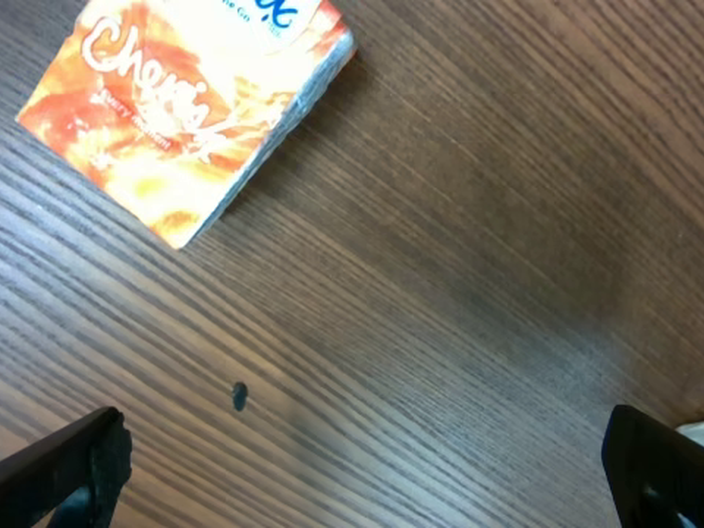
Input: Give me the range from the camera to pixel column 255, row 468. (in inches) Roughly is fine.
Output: 8 in
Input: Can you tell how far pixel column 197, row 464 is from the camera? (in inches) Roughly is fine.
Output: 8 in
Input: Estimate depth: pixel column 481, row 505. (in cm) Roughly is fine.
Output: 20 cm
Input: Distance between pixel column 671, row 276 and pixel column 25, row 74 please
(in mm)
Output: 218 mm
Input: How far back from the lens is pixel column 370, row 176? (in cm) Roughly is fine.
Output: 15 cm
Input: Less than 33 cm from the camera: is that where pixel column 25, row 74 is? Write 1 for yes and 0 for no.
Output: 1
